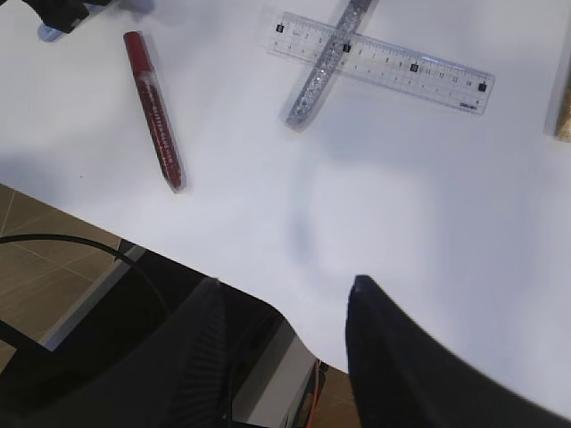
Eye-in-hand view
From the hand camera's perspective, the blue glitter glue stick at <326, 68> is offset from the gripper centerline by 1 inch up.
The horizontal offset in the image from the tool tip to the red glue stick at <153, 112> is 4 inches left.
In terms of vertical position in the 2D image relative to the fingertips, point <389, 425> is further down.
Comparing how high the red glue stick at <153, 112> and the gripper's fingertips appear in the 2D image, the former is higher.
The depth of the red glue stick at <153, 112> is 14 inches.
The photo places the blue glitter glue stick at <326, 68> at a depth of 13 inches.
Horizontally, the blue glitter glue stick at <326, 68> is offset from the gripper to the right.
